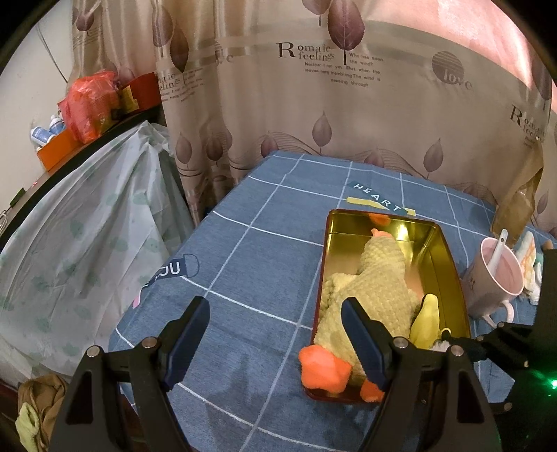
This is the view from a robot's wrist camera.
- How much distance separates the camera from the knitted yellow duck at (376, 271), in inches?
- The distance between the lens and the knitted yellow duck at (376, 271) is 7.5 in.
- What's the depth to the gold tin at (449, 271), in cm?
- The gold tin at (449, 271) sits 20.1 cm from the camera.
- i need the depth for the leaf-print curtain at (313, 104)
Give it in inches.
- The z-distance from the camera to the leaf-print curtain at (313, 104) is 16.2 in.
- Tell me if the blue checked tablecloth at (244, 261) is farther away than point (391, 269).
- Yes.
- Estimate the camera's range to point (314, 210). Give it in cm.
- Looking through the camera, point (314, 210) is about 35.9 cm away.
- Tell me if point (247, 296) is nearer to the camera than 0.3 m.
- Yes.
